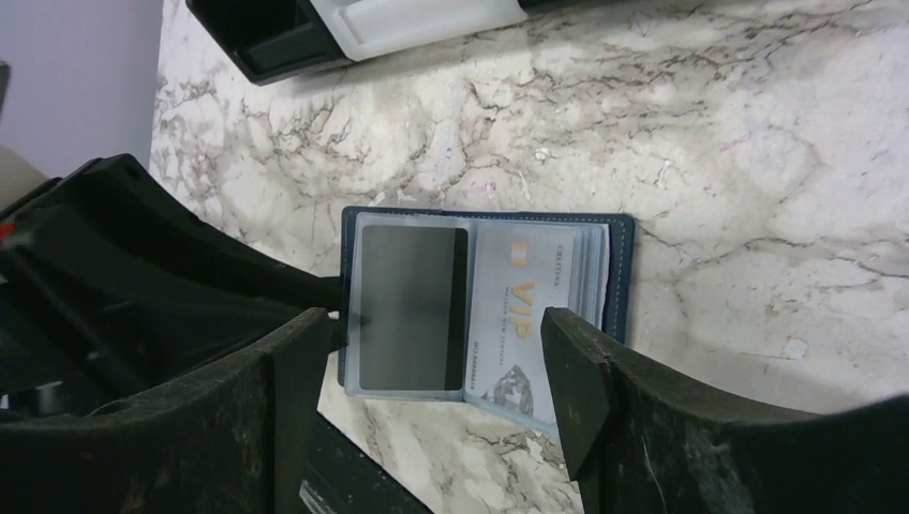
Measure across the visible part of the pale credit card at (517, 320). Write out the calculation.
True span ≈ 8.9 cm
Endpoints: (508, 408), (527, 224)
Apparent span = √((527 - 508)² + (408 - 224)²) = 185 px
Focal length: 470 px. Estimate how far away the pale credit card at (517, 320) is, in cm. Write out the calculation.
Distance from the camera = focal length × true span / apparent span = 470 × 8.9 / 185 = 22.6 cm
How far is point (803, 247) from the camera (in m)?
0.160
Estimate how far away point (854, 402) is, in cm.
15.2
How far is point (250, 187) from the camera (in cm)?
42.1
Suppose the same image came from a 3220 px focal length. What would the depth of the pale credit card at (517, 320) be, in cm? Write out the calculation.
Distance from the camera = focal length × true span / apparent span = 3220 × 8.9 / 185 = 154.9 cm
